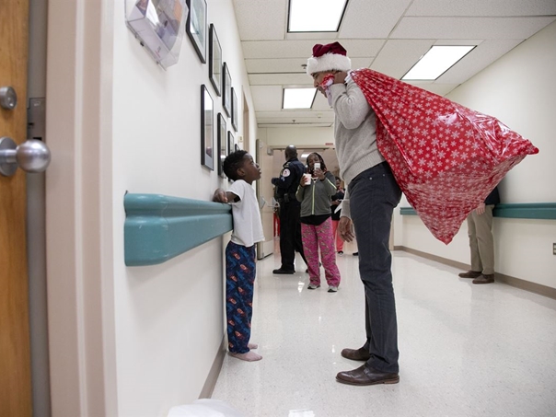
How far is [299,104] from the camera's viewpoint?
5946mm

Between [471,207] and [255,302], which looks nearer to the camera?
[471,207]

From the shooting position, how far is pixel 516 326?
7.55 ft

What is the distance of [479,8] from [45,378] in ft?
13.1

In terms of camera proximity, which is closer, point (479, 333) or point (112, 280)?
point (112, 280)

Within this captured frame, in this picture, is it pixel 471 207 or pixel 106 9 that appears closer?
pixel 106 9

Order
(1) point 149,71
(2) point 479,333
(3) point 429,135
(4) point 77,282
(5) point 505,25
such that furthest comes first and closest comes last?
1. (5) point 505,25
2. (2) point 479,333
3. (3) point 429,135
4. (1) point 149,71
5. (4) point 77,282

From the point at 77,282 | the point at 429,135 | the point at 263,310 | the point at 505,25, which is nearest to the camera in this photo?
the point at 77,282

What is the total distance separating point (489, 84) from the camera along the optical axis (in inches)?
168

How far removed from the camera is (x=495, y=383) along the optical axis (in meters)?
1.53

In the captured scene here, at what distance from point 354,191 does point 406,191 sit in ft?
0.72

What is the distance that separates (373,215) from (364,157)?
264 mm

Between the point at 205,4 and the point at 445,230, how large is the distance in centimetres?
154

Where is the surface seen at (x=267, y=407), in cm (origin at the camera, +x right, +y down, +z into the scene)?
(-4, 79, 132)

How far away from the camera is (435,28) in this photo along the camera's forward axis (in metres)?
3.46

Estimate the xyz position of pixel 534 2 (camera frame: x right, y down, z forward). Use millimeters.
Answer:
(2231, -1798, 2986)

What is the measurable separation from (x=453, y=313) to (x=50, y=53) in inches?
113

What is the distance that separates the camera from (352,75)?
1.55 meters

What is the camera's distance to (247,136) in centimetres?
442

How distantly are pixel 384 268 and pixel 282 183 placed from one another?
253 cm

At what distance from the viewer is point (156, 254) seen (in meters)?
0.63

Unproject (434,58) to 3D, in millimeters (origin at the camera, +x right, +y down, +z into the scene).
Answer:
(1913, -1845, 4162)

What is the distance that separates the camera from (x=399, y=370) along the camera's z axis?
5.26ft
